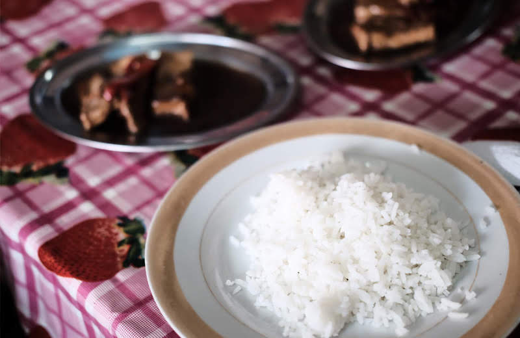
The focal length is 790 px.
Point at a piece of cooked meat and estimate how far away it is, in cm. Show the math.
Position in the image: (392, 36)
Opposite edges: (354, 39), (435, 33)
Size in pixels = √((435 - 354)² + (39 - 33)²) = 81 px
Actual size ≈ 6.9 cm
Depth = focal length × actual size / size in pixels = 790 × 6.9 / 81 = 67.3 cm
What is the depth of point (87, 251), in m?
0.555
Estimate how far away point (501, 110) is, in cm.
63.5
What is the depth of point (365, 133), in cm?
58.0
